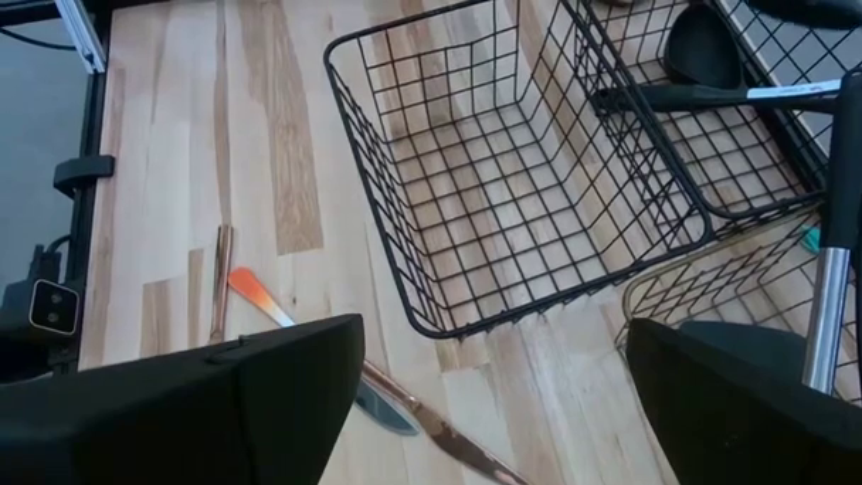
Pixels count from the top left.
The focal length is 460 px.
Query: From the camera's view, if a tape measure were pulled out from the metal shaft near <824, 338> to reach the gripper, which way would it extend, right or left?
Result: left
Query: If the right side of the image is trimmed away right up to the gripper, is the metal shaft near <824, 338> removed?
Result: yes
